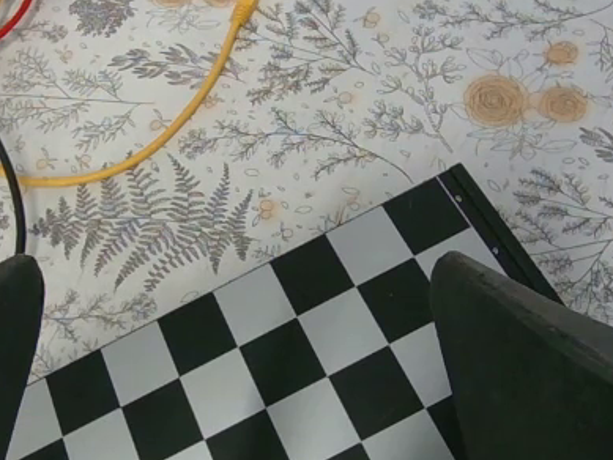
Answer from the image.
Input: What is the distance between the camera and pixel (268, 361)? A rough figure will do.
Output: 37 cm
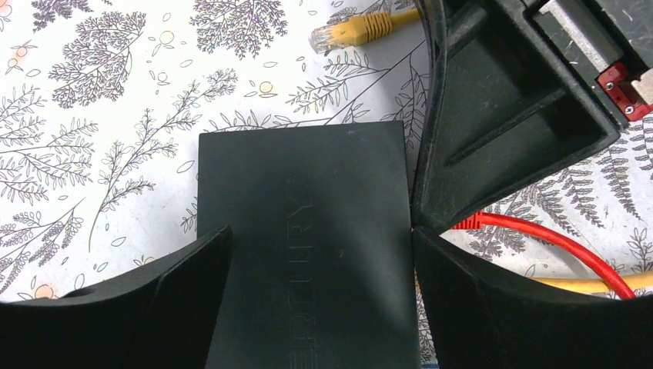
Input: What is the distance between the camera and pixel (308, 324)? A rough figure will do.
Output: 14 cm
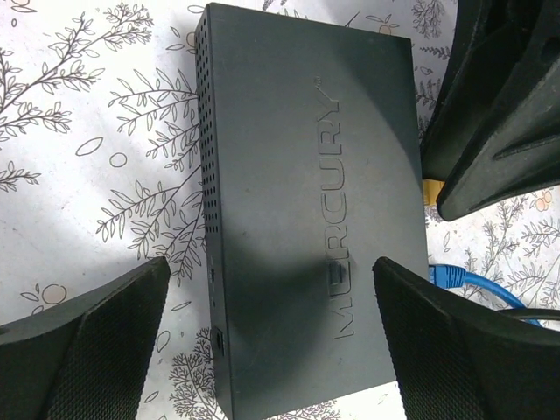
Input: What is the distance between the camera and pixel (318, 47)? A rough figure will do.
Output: 16 cm
